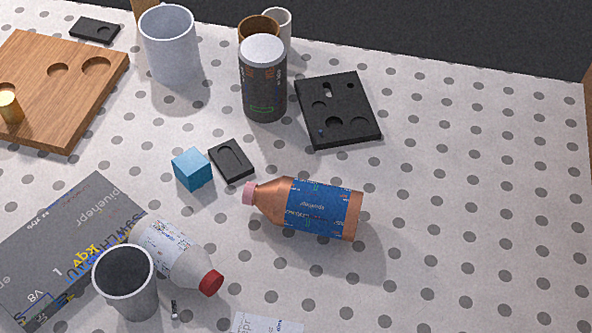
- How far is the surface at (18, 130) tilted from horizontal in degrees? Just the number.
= 1
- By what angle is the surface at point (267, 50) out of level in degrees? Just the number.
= 0
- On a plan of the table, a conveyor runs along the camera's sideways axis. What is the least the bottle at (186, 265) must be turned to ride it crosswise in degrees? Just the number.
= 52
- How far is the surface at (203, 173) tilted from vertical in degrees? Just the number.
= 1
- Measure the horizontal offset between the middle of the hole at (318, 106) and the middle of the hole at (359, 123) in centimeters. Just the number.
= 6.8
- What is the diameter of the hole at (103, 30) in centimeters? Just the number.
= 2.1
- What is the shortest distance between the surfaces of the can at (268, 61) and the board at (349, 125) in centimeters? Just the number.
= 1.9
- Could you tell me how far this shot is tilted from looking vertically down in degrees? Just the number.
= 36
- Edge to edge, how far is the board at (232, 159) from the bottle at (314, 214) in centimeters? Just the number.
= 3.6
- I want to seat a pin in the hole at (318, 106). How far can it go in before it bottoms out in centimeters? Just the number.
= 0.4
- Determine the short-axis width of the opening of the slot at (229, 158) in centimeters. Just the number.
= 2.1
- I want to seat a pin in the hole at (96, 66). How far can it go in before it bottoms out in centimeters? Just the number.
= 1.0
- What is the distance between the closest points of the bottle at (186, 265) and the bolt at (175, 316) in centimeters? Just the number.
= 1.6
